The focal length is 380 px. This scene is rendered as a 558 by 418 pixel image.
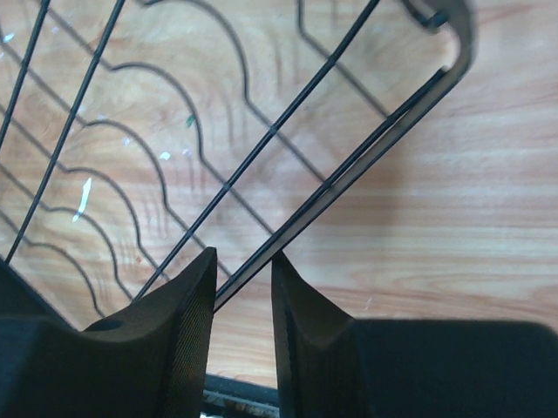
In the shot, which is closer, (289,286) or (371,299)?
(289,286)

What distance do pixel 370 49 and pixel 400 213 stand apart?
2.82 inches

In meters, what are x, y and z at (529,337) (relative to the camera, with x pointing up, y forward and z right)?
(-0.012, 0.035, 0.023)

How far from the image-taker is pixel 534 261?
159 mm

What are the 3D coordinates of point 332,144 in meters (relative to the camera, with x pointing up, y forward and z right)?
(0.029, 0.172, 0.024)

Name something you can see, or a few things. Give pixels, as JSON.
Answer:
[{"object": "rim wire", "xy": [381, 139]}]

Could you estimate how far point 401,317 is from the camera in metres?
0.190

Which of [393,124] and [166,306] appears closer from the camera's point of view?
[166,306]

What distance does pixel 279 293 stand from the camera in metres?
0.096

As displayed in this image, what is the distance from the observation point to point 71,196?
9.15 inches

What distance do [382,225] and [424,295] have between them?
3.8 centimetres

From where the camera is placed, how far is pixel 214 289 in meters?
0.098

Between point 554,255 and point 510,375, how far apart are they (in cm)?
15.4

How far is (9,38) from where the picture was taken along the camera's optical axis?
214 millimetres

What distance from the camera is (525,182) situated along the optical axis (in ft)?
0.499

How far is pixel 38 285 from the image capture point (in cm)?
26.6

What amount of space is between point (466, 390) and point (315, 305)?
0.196 feet

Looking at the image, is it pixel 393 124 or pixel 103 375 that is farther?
pixel 393 124
